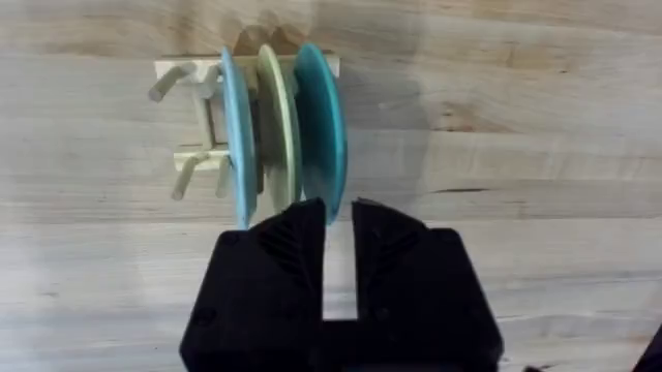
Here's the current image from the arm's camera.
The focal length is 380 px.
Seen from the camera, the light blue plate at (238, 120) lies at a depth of 18.9 centimeters.
